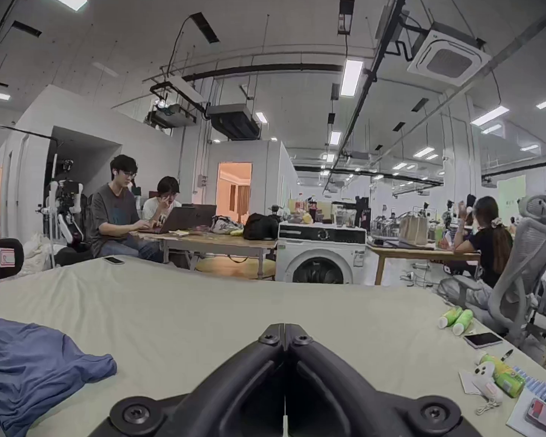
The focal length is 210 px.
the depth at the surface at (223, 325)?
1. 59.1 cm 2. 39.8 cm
1.

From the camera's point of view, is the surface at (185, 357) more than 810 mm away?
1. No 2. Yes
1.

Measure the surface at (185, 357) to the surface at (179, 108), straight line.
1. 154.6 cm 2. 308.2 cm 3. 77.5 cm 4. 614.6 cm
4.

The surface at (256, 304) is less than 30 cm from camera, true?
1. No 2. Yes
1.

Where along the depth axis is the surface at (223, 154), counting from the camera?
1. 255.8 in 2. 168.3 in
1.

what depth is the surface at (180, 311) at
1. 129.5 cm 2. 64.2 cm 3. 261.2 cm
2.

